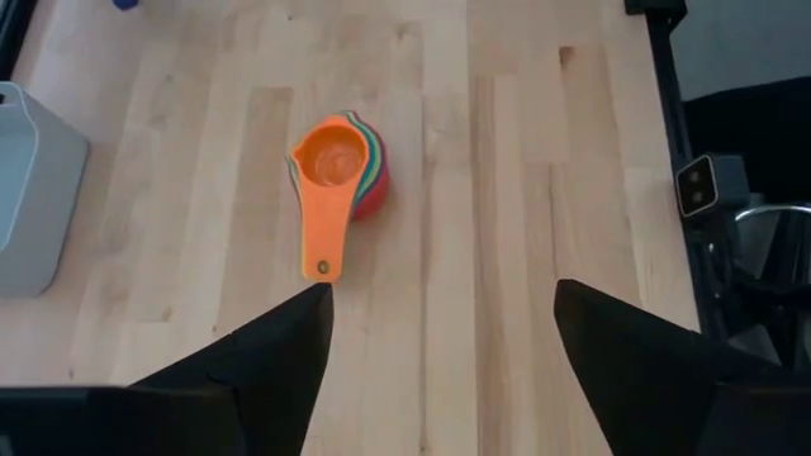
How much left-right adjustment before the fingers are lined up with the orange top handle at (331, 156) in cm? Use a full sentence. The left-right offset of the orange top handle with respect to the end effector is 7.7 cm left.
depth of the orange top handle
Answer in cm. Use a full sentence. Looking through the camera, the orange top handle is about 35.1 cm away.
